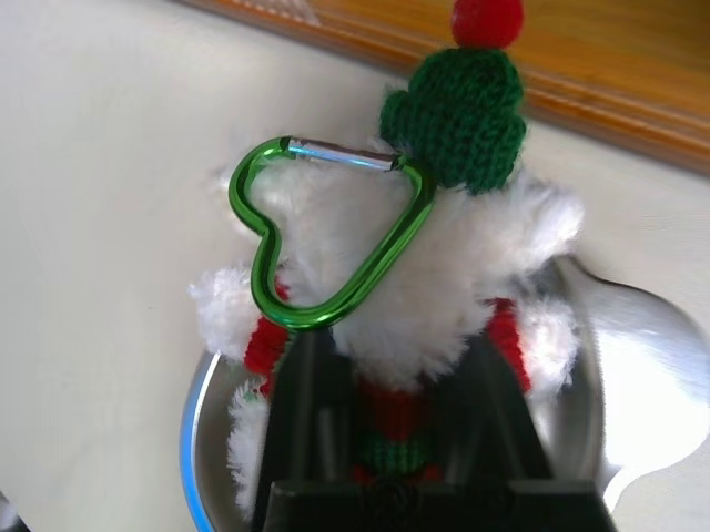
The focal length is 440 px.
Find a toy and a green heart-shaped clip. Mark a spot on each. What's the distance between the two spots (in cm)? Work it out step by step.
Toy: pixel (496, 222), depth ≈ 8.0 cm
Green heart-shaped clip: pixel (300, 318), depth ≈ 7.6 cm
Offset in the image plane ≈ 3.9 cm
Depth offset = 8.0 − 7.6 = 0.4 cm
Distance = √(offset in the image plane² + depth offset²) = √(3.9² + 0.4²) = 3.9 cm
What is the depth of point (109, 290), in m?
0.21
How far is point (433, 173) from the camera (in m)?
0.08
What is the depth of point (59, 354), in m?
0.22
